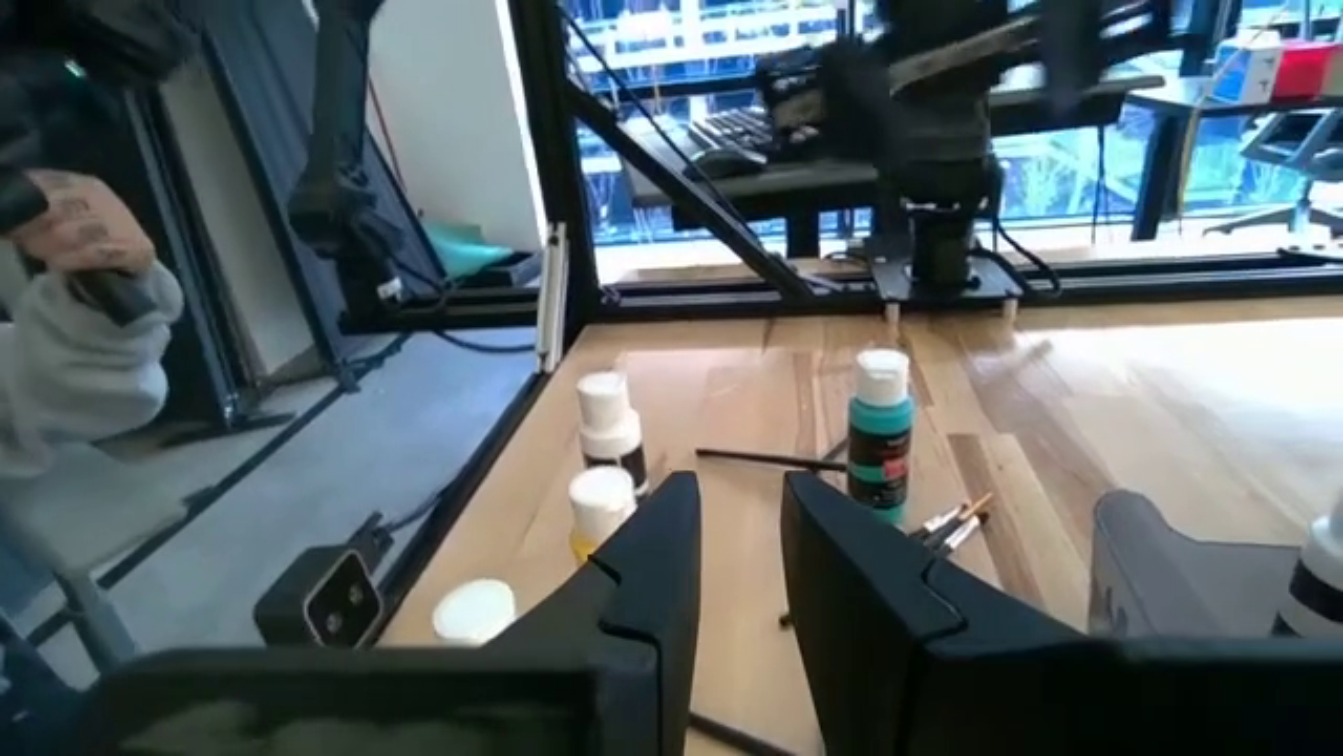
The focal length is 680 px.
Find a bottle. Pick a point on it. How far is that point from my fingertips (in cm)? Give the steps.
Where the fingertips would meet: at (751, 493), depth ≈ 10.9 cm
Bottle: at (884, 402), depth ≈ 35.7 cm
Forward = object depth − fingertip depth = 35.7 − 10.9 = 24.8 cm
Right of the fingertips ≈ 9.4 cm
Down from the fingertips ≈ -0.5 cm
Distance = √(forward² + right² + down²) = √(24.8² + 9.4² + (-0.5)²) = 26.5 cm
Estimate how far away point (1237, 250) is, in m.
0.67
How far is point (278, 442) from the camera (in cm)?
229.0
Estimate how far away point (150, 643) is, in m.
1.48
